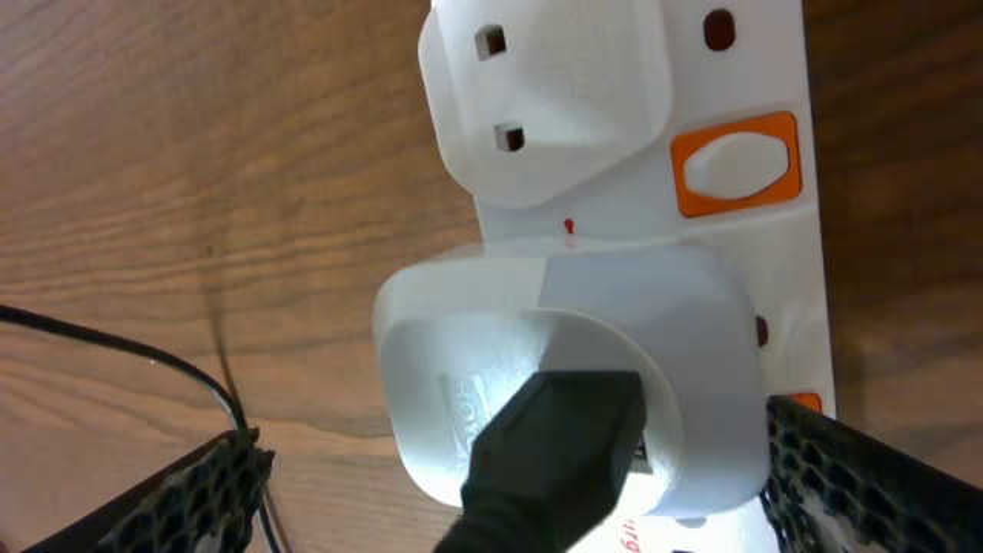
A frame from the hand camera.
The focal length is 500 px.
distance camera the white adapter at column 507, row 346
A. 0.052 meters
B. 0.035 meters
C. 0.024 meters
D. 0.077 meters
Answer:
D.
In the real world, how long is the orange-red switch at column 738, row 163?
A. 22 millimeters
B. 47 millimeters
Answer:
A.
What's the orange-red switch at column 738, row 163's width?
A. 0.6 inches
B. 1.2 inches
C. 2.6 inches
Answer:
A.
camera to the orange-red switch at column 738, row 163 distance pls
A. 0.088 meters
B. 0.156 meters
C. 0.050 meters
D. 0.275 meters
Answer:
A.
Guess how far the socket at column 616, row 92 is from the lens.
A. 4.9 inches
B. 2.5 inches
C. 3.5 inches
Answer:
C.
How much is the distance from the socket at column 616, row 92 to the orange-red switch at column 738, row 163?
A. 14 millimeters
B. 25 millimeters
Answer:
B.
